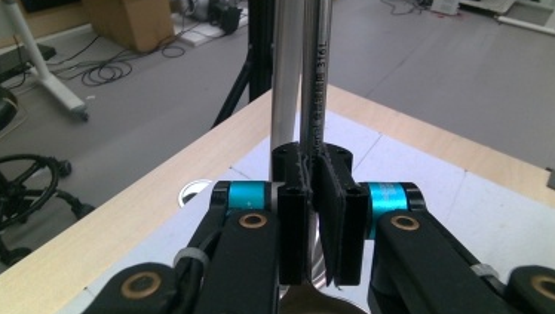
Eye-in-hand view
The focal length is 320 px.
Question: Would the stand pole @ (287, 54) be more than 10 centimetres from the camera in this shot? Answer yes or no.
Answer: Yes

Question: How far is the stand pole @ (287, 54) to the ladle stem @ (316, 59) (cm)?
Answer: Approx. 11 centimetres

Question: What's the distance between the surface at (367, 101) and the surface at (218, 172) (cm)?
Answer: Approx. 31 centimetres

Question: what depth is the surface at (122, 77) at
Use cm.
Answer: Approx. 175 centimetres

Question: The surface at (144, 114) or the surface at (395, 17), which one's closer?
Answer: The surface at (144, 114)

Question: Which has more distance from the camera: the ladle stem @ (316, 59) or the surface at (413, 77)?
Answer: The surface at (413, 77)

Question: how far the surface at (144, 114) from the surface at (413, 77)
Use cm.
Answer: Approx. 156 centimetres

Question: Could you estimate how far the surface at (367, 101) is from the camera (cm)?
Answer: Approx. 59 centimetres

